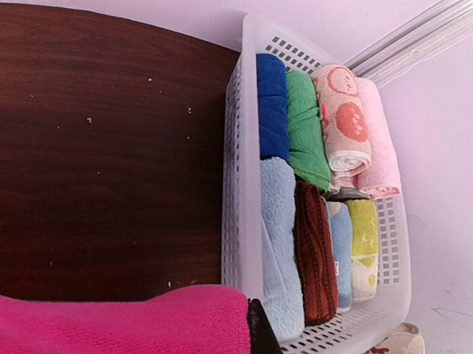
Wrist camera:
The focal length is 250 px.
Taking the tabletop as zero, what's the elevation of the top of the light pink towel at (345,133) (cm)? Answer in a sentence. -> Its top is 11.8 centimetres up.
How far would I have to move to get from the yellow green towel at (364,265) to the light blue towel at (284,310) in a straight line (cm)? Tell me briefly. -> Looks like 15.7 centimetres.
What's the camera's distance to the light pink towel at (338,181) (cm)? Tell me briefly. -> Around 28.8 centimetres.
